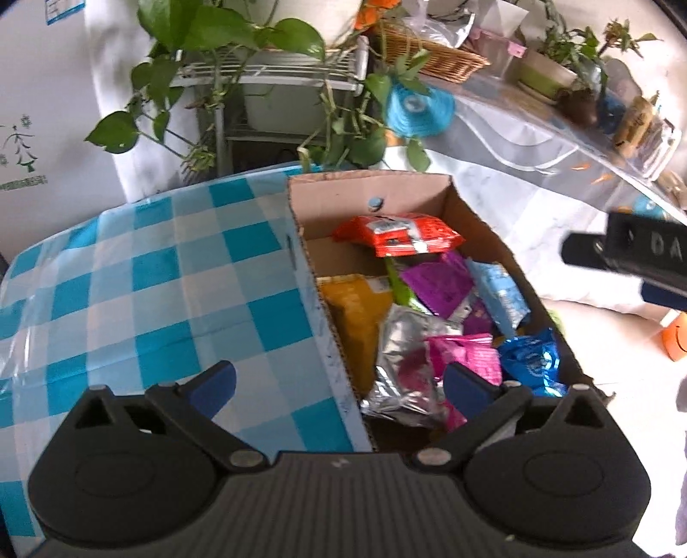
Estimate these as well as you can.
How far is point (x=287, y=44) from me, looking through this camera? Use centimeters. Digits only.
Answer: 23.4
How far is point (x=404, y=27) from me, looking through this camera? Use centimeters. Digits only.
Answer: 35.4
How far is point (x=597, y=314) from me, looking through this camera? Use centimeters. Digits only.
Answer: 73.6
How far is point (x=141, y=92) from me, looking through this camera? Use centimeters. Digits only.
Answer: 30.8
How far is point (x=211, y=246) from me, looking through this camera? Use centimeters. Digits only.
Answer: 33.2
